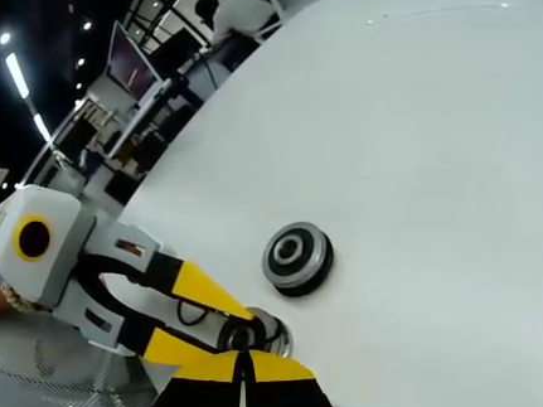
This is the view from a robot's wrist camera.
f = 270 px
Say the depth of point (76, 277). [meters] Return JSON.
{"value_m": 0.139}

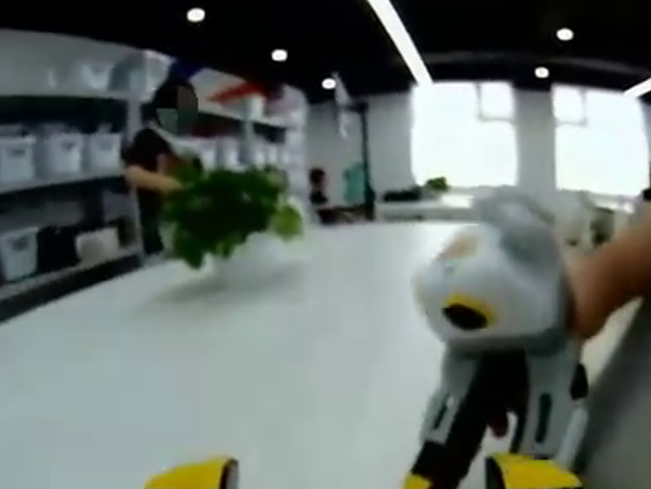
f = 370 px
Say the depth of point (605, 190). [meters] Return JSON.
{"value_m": 3.918}

